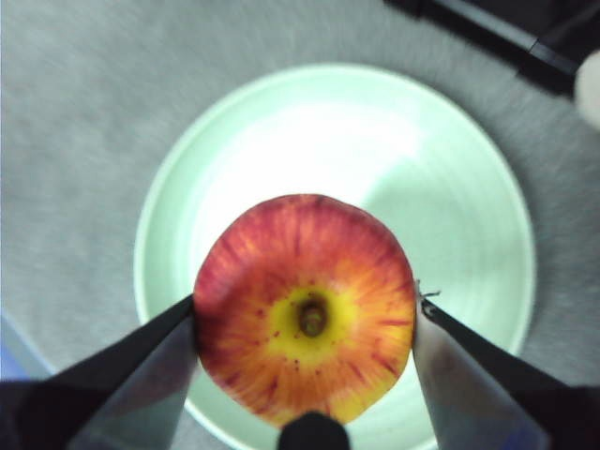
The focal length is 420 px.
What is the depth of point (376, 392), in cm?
11.5
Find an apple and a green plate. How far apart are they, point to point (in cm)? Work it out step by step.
Apple: at (305, 290), depth: about 11.4 cm
Green plate: at (363, 136), depth: about 23.1 cm
Gap across the image: about 7.3 cm
Depth gap = 23.1 - 11.4 = 11.7 cm
Straight-line distance = sqrt(gap across the image^2 + depth gap^2) = sqrt(7.3^2 + 11.7^2) = 13.8 cm
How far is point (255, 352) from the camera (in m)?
0.113
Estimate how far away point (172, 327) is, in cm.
10.4
